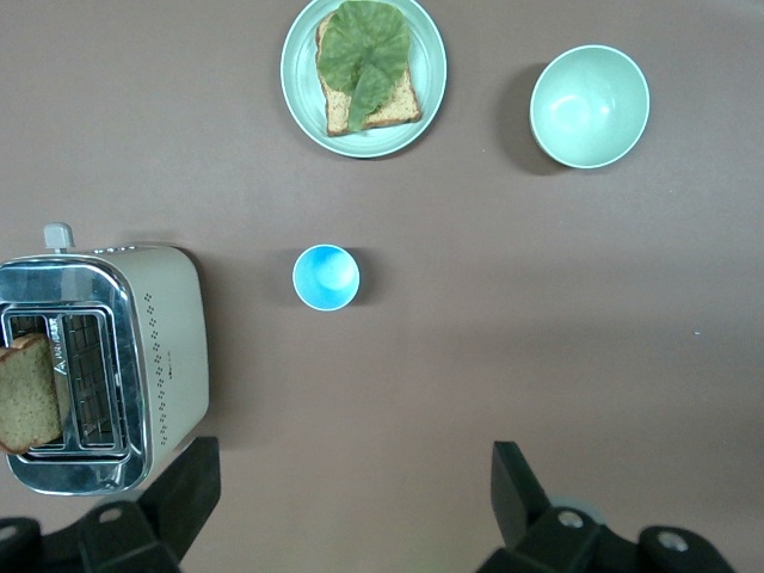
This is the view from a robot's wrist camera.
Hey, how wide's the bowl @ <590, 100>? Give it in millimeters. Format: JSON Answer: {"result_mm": 131}
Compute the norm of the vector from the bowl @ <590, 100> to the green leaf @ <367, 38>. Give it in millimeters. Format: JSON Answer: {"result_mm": 280}
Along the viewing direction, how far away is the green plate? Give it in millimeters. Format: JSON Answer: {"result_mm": 567}
